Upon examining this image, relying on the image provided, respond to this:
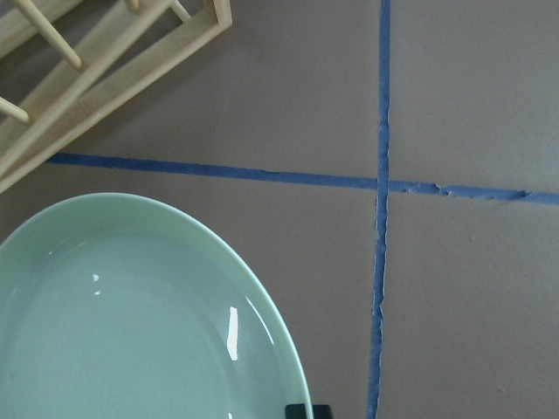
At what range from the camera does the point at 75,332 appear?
0.192 meters

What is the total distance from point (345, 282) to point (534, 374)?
17.3cm

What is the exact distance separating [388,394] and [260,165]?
218 millimetres

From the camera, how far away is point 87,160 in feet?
1.145

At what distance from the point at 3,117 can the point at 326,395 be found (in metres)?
0.361

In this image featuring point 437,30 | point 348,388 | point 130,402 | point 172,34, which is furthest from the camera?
point 437,30

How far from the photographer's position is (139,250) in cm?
18.9

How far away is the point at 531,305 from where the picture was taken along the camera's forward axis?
345 mm

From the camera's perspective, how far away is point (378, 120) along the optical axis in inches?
14.45

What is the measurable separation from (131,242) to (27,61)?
0.273 m

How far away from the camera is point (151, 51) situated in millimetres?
353

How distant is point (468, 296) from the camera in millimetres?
345

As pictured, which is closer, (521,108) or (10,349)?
(10,349)

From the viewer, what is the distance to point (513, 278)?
0.348 metres

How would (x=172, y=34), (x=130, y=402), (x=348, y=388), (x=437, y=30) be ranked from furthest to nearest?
(x=437, y=30) > (x=172, y=34) > (x=348, y=388) > (x=130, y=402)

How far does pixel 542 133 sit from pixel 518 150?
0.029m

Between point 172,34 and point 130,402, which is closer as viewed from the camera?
point 130,402

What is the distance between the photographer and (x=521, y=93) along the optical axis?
0.374m

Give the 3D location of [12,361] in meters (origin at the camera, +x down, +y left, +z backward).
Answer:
(0.072, 0.129, -0.194)

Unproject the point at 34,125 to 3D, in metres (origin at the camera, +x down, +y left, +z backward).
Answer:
(-0.065, 0.183, -0.301)

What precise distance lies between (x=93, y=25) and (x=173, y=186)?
0.167 metres

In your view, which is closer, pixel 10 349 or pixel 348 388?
pixel 10 349

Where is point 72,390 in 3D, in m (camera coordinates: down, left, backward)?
(0.083, 0.097, -0.189)
